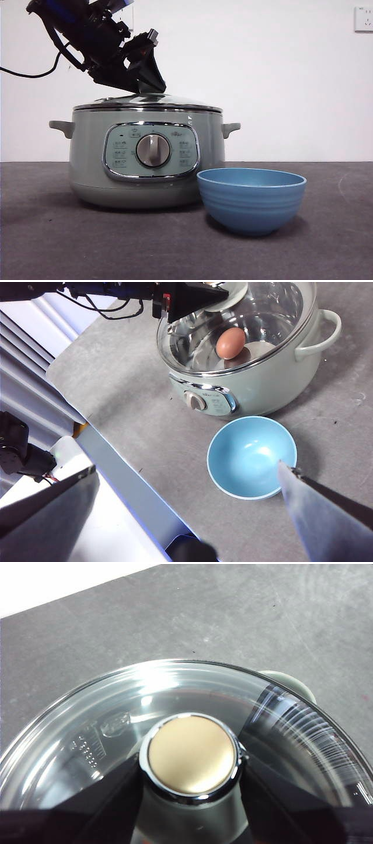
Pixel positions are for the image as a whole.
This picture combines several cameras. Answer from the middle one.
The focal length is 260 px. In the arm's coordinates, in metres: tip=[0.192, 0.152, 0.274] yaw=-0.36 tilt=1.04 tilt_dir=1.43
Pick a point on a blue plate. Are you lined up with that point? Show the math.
Blue plate: pixel (251, 457)
Going straight down, the gripper lands at: (259, 557)
Error right in the picture ≈ 0.010 m (measured in the arm's xy plane; from this camera angle, the point appears left of the landing spot)
Error up in the picture ≈ 0.133 m
Picture right, in the arm's axes = (cos(yaw), sin(yaw)) = (cos(-0.36), sin(-0.36)) = (0.936, -0.352)
Picture up, in the arm's axes = (-sin(yaw), cos(yaw)) = (0.352, 0.936)
Move = error right × picture right + error up × picture up = 0.010 × (0.936, -0.352) + 0.133 × (0.352, 0.936) = (0.056, 0.121) m
Goal = tip + move = (0.192, 0.152) + (0.056, 0.121) = (0.248, 0.273) m
Length of the move = √(0.056² + 0.121²) = 0.133 m
Lined up (within 0.02 m)? 0.133 ≥ 0.02, so no
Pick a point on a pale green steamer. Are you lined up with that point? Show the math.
Pale green steamer: pixel (266, 393)
Going straight down, the gripper lands at: (259, 557)
Error right in the picture ≈ 0.049 m
Error up in the picture ≈ 0.186 m
Picture right, in the arm's axes = (cos(yaw), sin(yaw)) = (cos(-0.36), sin(-0.36)) = (0.936, -0.352)
Picture up, in the arm's axes = (-sin(yaw), cos(yaw)) = (0.352, 0.936)
Move = error right × picture right + error up × picture up = 0.049 × (0.936, -0.352) + 0.186 × (0.352, 0.936) = (0.111, 0.157) m
Goal = tip + move = (0.192, 0.152) + (0.111, 0.157) = (0.303, 0.309) m
Length of the move = √(0.111² + 0.157²) = 0.192 m
Lined up (within 0.02 m)? 0.192 ≥ 0.02, so no
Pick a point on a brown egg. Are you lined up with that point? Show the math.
Brown egg: pixel (231, 343)
Going straight down, the gripper lands at: (259, 557)
Error right in the picture ≈ 0.012 m (measured in the arm's xy plane; from this camera angle, the point appears left of the landing spot)
Error up in the picture ≈ 0.300 m
Picture right, in the arm's axes = (cos(yaw), sin(yaw)) = (cos(-0.36), sin(-0.36)) = (0.936, -0.352)
Picture up, in the arm's axes = (-sin(yaw), cos(yaw)) = (0.352, 0.936)
Move = error right × picture right + error up × picture up = 0.012 × (0.936, -0.352) + 0.300 × (0.352, 0.936) = (0.117, 0.277) m
Goal = tip + move = (0.192, 0.152) + (0.117, 0.277) = (0.309, 0.429) m
Length of the move = √(0.117² + 0.277²) = 0.301 m
Lined up (within 0.02 m)? 0.301 ≥ 0.02, so no
